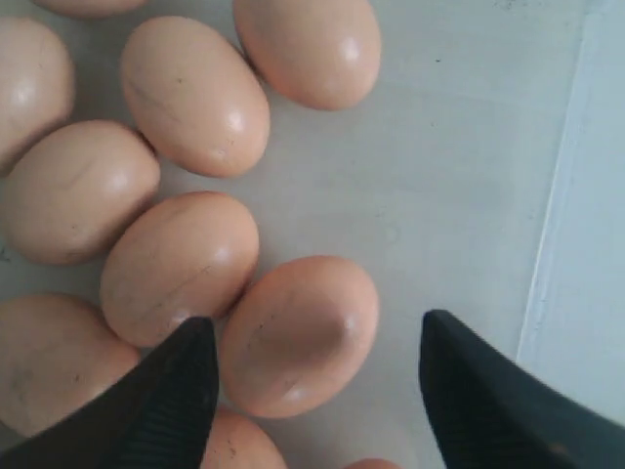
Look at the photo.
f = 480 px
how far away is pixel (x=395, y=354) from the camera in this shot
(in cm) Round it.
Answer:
18
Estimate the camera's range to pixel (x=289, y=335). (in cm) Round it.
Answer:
14
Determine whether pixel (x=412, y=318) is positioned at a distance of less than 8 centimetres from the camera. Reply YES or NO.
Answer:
NO
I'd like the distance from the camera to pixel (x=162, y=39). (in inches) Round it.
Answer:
6
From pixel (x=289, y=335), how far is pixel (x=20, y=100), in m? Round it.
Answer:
0.12
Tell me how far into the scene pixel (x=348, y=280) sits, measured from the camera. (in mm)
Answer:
149
